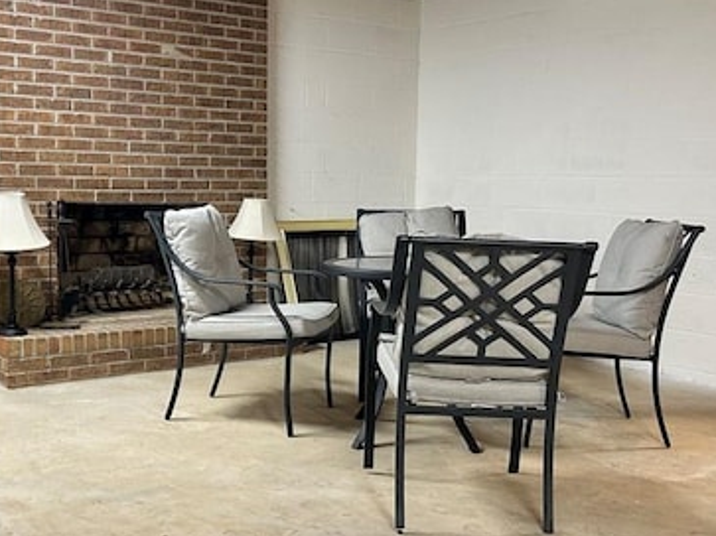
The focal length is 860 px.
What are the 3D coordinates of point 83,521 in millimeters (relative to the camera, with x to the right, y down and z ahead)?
(-867, 800, 2687)

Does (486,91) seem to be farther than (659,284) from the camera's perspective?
Yes

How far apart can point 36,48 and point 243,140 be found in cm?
143

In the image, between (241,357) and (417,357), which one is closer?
(417,357)

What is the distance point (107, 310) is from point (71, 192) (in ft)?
2.46

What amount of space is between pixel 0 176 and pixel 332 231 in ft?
7.54

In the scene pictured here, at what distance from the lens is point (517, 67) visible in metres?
5.74

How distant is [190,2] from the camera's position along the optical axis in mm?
5350

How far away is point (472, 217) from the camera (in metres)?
6.10

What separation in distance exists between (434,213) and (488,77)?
1.95 m

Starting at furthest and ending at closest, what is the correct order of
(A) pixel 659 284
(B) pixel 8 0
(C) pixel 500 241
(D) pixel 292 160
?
(D) pixel 292 160 → (B) pixel 8 0 → (A) pixel 659 284 → (C) pixel 500 241

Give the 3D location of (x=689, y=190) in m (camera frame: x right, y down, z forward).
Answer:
(1.82, -0.43, 4.80)

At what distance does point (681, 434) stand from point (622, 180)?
72.4 inches

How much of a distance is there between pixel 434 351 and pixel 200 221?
158cm

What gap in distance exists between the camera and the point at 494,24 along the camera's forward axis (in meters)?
5.91

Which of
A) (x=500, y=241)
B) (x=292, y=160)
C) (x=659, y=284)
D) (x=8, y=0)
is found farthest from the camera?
(x=292, y=160)

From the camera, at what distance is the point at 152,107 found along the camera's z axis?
17.2 feet

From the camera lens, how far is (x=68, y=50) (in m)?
4.89

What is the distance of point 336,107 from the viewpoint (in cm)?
614

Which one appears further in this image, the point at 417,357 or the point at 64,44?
the point at 64,44

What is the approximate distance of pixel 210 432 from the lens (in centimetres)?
366

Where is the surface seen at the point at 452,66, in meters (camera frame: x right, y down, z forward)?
(0.68, -1.47, 6.24)

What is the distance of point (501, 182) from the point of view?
5885 millimetres
